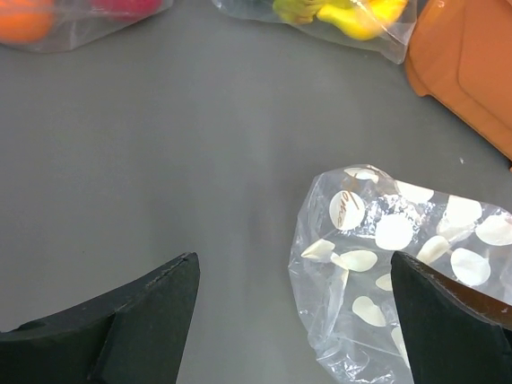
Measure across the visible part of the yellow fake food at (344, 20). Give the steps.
Real size ≈ 11.4 cm
Opposite edges: (282, 20), (396, 20)
Apparent size = 396 - 282 = 114 px
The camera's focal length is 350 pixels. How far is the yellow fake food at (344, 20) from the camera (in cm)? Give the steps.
Depth = focal length × real size / apparent size = 350 × 11.4 / 114 = 35.0 cm
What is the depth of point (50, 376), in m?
0.061
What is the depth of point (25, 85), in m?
0.329
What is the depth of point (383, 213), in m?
0.249
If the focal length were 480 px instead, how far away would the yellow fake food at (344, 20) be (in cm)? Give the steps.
Depth = focal length × real size / apparent size = 480 × 11.4 / 114 = 48.0 cm
